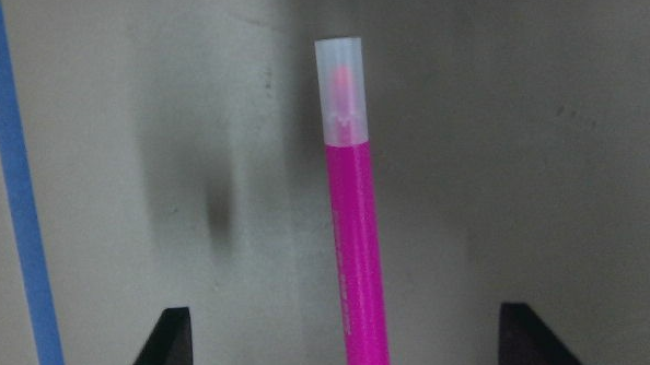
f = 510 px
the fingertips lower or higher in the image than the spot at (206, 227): lower
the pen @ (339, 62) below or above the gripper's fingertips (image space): above
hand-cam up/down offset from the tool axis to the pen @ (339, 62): up by 8 cm
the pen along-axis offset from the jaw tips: 2 cm
